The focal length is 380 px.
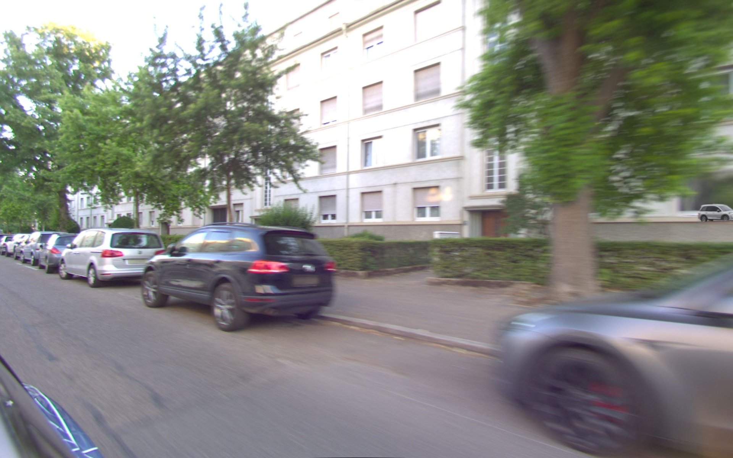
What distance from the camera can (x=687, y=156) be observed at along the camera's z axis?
6976 millimetres

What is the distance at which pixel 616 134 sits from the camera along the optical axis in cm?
861

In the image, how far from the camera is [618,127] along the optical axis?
8.44m

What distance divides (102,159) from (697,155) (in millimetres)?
25129

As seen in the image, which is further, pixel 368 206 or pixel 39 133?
pixel 39 133

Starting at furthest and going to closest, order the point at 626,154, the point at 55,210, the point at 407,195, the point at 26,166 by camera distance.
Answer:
1. the point at 55,210
2. the point at 26,166
3. the point at 407,195
4. the point at 626,154

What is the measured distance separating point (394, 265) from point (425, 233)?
466 cm

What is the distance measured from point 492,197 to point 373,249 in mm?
6936

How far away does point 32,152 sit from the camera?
3258 cm

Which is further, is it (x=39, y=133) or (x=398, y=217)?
(x=39, y=133)

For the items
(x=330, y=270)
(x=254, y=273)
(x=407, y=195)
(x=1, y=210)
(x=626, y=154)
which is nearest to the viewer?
(x=254, y=273)

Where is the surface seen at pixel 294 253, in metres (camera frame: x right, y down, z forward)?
(-1.06, 0.41, 6.06)

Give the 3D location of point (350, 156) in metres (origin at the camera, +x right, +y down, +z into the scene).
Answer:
(-0.61, -4.10, 22.50)

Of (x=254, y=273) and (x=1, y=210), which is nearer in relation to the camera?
(x=254, y=273)

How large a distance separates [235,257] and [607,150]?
22.6ft

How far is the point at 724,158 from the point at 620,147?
1.61 meters

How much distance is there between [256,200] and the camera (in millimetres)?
29130

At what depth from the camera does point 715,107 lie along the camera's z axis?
257 inches

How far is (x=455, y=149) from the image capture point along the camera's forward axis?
18.1 metres

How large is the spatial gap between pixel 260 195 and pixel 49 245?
15.4 metres

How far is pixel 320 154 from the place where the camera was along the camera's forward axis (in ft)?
49.4

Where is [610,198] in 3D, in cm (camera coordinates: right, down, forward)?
(570, -64, 869)

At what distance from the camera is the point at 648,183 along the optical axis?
7359mm
